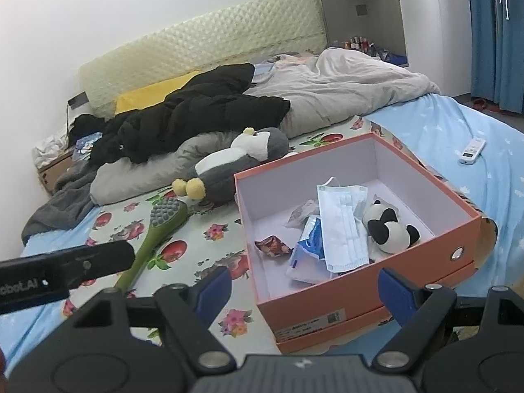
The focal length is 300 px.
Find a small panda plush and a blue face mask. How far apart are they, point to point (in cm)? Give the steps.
Small panda plush: at (390, 229), depth ≈ 46.4 cm
Blue face mask: at (343, 229), depth ≈ 49.4 cm
Offset in the image plane ≈ 7.2 cm
Depth offset = 49.4 - 46.4 = 3.0 cm
Distance = √(offset in the image plane² + depth offset²) = √(7.2² + 3.0²) = 7.8 cm
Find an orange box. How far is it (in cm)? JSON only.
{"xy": [366, 294], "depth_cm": 35.9}
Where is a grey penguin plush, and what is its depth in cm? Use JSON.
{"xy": [234, 159], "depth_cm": 72.0}
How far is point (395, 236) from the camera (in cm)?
46.2
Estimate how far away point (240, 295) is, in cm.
49.5
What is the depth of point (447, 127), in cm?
84.2
